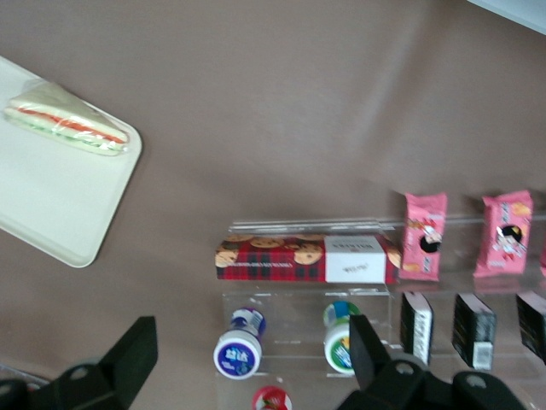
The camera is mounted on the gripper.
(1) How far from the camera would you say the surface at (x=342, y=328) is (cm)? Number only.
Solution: 37.2
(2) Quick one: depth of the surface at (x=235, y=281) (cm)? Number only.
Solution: 53.4
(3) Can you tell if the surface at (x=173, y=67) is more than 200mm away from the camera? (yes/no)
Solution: yes
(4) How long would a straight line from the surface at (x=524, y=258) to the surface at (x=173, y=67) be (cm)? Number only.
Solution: 57.4
